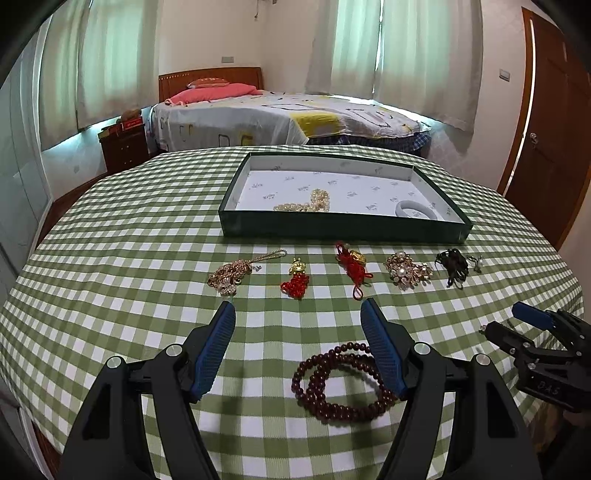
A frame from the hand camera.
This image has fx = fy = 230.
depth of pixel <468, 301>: 193 mm.
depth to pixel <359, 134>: 856 mm.
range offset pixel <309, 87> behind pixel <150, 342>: 1795 mm.
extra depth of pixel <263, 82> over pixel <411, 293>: 2180 mm.
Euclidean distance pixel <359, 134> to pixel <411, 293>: 852 mm.
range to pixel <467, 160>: 1330 mm.
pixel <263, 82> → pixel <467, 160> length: 2556 mm.
